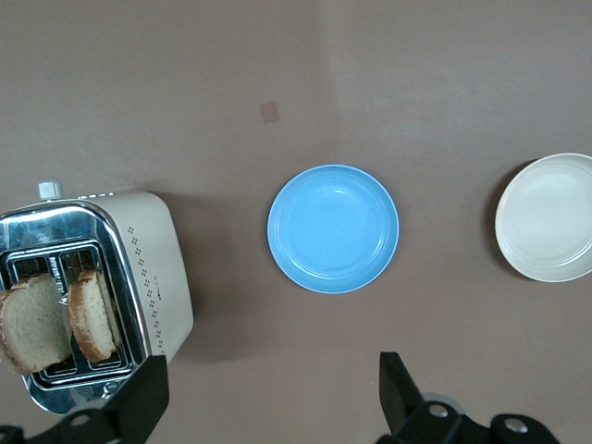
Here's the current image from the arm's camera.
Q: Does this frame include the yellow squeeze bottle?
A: No
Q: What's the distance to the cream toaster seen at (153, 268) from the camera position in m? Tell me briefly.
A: It's 0.449 meters away.
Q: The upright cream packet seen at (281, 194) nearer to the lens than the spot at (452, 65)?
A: I can't find the upright cream packet in this picture.
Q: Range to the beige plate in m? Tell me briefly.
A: Maybe 0.543 meters.
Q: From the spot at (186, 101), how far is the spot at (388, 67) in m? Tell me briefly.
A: Looks like 0.306 meters.
